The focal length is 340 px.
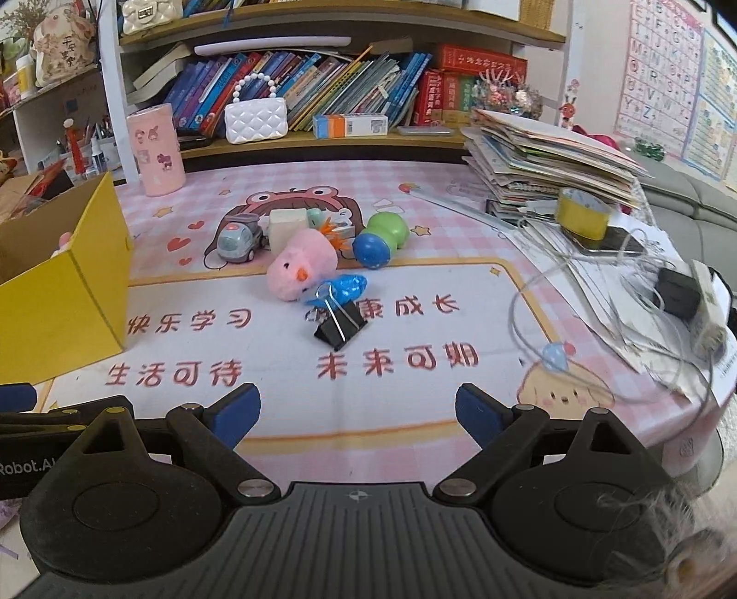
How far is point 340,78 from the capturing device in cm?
59.3

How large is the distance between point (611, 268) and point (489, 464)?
44.9 cm

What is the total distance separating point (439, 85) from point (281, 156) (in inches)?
15.14

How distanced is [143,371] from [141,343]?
0.036 m

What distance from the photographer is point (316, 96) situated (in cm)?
61.5

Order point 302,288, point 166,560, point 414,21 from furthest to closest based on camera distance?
point 414,21
point 302,288
point 166,560

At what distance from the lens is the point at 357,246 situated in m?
0.354

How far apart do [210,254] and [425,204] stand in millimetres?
312

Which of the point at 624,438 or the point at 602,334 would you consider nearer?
the point at 624,438

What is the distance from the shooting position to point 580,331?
30.4 cm

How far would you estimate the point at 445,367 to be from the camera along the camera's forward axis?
275 mm

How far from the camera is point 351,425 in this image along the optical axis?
0.237 metres

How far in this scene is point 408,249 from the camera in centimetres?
40.1

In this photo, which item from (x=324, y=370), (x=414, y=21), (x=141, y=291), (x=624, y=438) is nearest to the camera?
(x=624, y=438)

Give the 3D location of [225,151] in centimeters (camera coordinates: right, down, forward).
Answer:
(-26.2, -31.4, 61.4)

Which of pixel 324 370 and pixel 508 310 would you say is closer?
pixel 324 370

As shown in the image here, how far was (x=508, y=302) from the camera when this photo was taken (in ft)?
1.101

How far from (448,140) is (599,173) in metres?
0.323

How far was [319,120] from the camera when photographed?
1.969 feet

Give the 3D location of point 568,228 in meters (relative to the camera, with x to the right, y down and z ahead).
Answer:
(0.309, -0.113, 0.421)

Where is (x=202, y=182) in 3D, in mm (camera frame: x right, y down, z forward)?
(-284, -231, 570)

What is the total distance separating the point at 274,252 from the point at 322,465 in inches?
9.45
